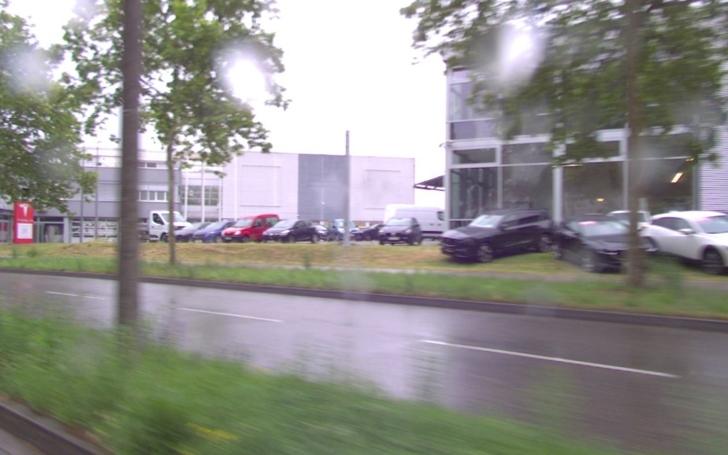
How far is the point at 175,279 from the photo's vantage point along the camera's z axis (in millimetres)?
16617

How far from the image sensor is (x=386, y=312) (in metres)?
10.5

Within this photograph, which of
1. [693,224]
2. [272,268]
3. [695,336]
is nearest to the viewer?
[695,336]

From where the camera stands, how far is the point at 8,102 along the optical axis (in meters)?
25.1

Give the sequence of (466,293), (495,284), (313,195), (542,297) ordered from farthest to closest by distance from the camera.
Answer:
(313,195) → (495,284) → (466,293) → (542,297)

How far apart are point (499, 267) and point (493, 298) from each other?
862cm

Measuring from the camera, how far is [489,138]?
26934 millimetres

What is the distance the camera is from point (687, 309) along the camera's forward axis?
9016 millimetres

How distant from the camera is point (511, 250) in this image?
812 inches

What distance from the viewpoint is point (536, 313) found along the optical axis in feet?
32.4

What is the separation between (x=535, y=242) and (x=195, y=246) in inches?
700

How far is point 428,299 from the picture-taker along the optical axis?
37.1 feet

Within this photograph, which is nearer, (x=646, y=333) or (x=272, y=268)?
(x=646, y=333)

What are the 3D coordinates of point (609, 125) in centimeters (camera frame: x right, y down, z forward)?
(598, -242, 1384)

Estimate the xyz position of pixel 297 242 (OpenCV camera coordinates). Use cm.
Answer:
(-345, 78, 2921)

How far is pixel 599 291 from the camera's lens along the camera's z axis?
36.2 feet

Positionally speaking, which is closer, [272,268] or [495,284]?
[495,284]

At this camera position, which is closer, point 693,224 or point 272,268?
point 693,224

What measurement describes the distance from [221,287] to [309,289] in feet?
10.6

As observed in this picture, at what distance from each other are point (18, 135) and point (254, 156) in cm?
3804

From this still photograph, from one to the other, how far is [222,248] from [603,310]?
2223cm

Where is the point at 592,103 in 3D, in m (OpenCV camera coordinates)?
(6.23, -3.30, 15.51)

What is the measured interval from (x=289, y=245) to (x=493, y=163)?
10.6 m
